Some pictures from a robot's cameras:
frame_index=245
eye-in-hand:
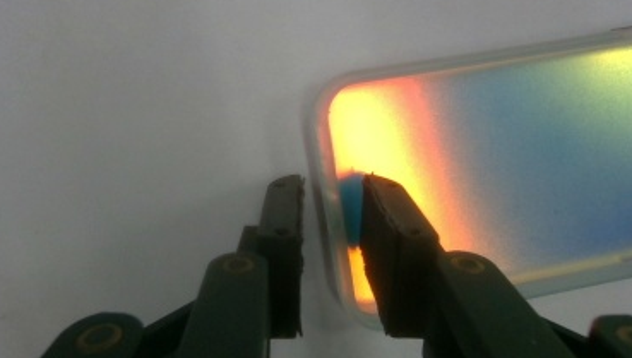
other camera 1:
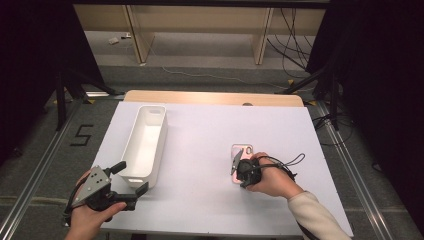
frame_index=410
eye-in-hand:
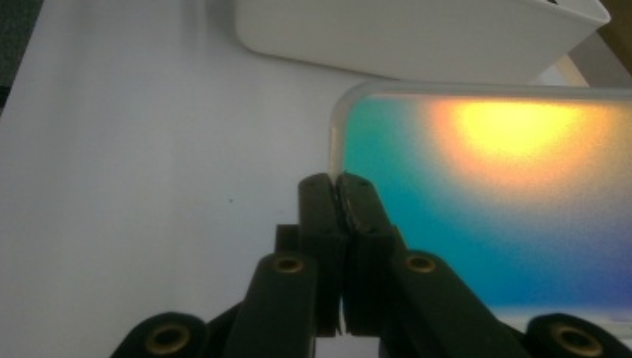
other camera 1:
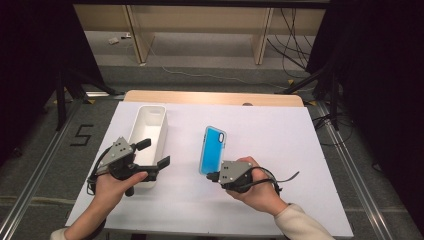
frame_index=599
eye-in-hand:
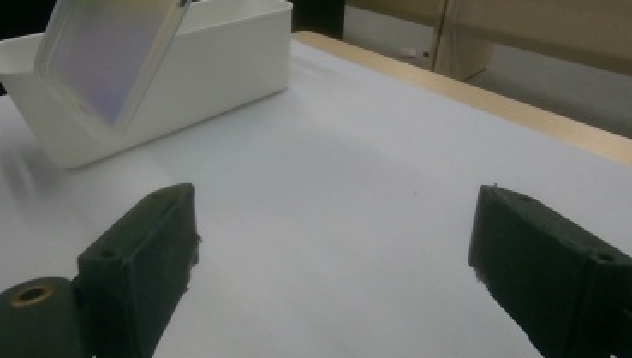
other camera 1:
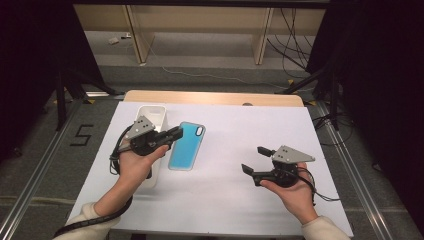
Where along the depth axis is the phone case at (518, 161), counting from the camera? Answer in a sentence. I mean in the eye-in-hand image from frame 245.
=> Looking through the camera, the phone case at (518, 161) is about 0.126 m away.
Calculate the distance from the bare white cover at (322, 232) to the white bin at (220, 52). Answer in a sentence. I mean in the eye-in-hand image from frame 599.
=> The real-world distance between the bare white cover at (322, 232) and the white bin at (220, 52) is approximately 0.205 m.
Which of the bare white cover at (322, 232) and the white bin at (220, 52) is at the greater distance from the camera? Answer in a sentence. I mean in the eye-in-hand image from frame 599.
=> Of the bare white cover at (322, 232) and the white bin at (220, 52), the more distant from the viewpoint is the white bin.
